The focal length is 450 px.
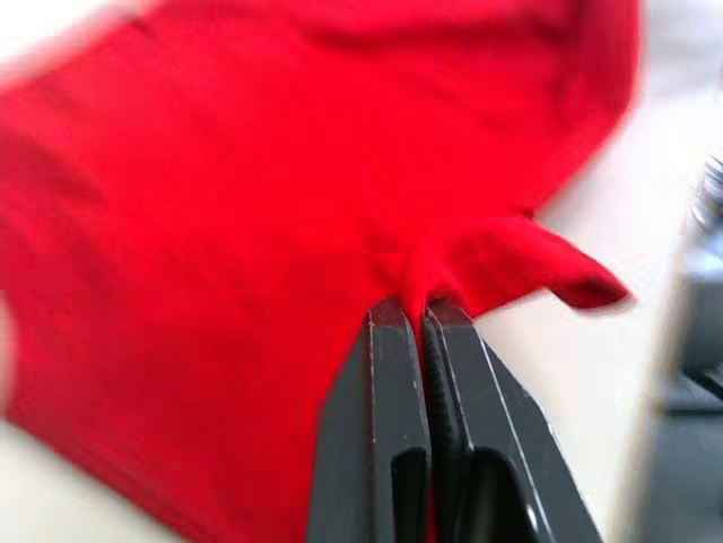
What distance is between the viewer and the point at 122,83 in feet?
0.79

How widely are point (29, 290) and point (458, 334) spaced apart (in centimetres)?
18.0

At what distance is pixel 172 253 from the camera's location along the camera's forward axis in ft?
0.61

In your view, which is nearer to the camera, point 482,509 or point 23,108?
point 482,509

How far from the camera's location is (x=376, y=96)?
9.18 inches

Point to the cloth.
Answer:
[284,204]

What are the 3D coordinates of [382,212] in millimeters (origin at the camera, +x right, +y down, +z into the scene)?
(9, -26, 196)

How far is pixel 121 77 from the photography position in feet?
0.80

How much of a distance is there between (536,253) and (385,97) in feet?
0.54

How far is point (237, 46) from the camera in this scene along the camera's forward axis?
0.825 ft

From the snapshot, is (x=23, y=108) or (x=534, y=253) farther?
(x=23, y=108)

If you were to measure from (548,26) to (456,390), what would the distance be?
0.24 metres

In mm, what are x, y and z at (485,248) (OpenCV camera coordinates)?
(28, -5, 100)

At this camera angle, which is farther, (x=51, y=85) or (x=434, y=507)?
(x=51, y=85)

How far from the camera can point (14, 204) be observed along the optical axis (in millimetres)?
195

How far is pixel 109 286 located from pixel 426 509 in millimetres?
165

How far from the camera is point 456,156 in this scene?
21.3cm

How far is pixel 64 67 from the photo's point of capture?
24.6cm
